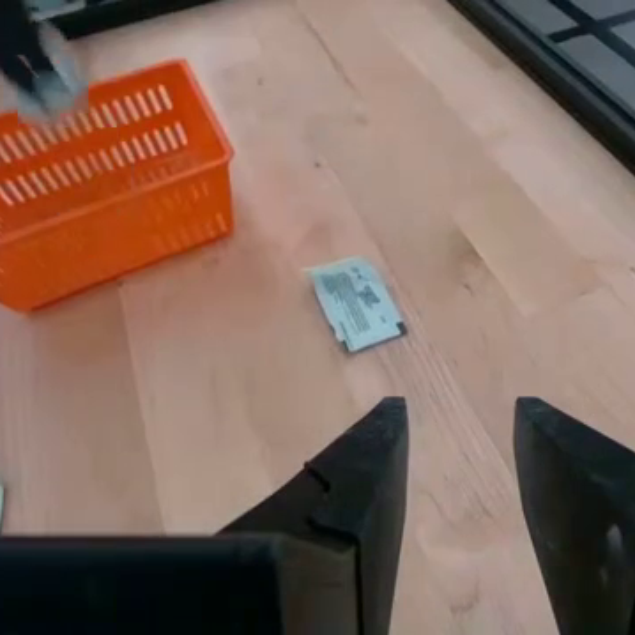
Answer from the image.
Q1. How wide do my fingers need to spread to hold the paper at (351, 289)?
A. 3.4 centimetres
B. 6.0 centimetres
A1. A

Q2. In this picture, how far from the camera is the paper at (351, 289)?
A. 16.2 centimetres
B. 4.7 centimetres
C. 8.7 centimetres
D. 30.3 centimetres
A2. D

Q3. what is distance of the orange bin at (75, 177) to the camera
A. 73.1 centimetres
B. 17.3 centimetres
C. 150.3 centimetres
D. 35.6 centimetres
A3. D

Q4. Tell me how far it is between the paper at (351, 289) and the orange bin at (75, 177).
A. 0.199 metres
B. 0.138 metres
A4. A

